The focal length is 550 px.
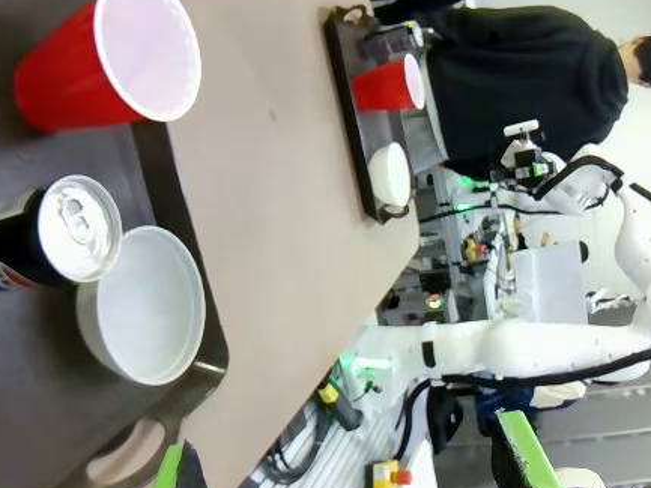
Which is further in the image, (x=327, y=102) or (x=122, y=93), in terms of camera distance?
(x=327, y=102)

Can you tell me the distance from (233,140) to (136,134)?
6.87 inches

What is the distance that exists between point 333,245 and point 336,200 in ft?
0.26

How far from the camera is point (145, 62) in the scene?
1.078 feet

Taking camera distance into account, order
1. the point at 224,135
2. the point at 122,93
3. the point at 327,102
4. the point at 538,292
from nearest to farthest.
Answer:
the point at 122,93
the point at 224,135
the point at 327,102
the point at 538,292

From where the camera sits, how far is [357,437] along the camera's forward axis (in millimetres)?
1126

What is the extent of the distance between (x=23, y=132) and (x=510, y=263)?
2.77 metres

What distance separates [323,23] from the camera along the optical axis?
0.88 meters

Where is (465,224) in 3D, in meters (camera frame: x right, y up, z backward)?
(0.691, 0.095, -2.637)

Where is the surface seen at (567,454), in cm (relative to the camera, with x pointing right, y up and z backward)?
(167.5, -145.8, -333.4)

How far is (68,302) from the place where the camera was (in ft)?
1.26

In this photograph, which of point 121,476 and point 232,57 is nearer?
point 121,476

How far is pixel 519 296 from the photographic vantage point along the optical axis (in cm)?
268.1

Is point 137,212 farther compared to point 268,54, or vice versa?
point 268,54

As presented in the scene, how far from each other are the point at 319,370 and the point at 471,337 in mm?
438

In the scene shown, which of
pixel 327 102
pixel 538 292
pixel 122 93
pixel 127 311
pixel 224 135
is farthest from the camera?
pixel 538 292

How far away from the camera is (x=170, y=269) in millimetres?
419

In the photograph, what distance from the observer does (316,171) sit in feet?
2.59

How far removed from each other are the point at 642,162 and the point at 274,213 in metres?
4.11

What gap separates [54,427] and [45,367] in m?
0.05

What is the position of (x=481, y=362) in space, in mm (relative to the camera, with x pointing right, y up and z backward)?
(304, -231, -1015)

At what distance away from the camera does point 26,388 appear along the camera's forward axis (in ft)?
1.11

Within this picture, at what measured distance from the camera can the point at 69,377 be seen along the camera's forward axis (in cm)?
37.8
